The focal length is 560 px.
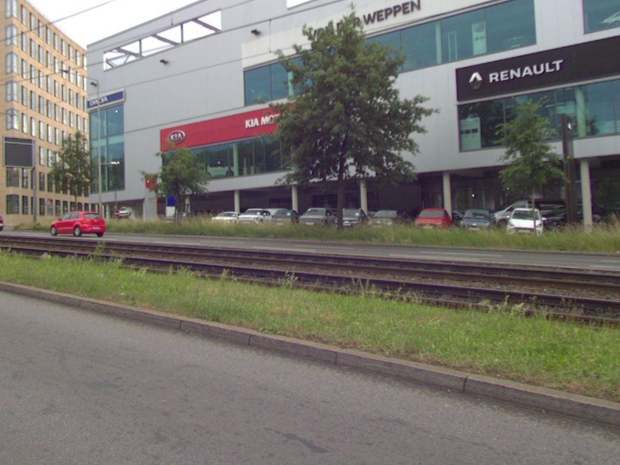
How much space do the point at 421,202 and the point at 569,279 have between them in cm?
4034

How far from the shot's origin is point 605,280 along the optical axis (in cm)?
1166

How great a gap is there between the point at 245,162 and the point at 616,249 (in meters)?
42.1

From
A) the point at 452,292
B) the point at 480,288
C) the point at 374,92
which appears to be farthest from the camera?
the point at 374,92

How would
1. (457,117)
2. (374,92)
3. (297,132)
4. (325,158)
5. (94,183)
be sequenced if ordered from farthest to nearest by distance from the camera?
(94,183), (457,117), (325,158), (297,132), (374,92)

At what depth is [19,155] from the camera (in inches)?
1736

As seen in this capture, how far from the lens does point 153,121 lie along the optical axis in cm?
5181

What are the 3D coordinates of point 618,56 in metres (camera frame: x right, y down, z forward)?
(16.20, -9.08, 30.55)

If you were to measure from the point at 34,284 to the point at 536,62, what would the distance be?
31099 mm

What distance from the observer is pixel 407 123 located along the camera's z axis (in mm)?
26608

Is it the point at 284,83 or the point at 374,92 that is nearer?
the point at 374,92

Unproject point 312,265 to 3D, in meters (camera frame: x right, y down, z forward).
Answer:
(0.04, 0.76, 13.94)

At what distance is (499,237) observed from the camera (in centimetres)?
2458

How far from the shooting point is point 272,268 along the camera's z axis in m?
14.2

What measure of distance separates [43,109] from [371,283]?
7680cm

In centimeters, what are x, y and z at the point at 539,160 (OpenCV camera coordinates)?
(928, -287, 2356)

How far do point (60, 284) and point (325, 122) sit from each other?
1891 centimetres

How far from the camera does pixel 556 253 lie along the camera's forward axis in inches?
878

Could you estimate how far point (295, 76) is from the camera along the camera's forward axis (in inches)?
1125

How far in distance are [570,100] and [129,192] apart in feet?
201

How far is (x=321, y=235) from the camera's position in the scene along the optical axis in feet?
96.8

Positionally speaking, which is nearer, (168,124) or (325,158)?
(325,158)

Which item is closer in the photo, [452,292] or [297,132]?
[452,292]
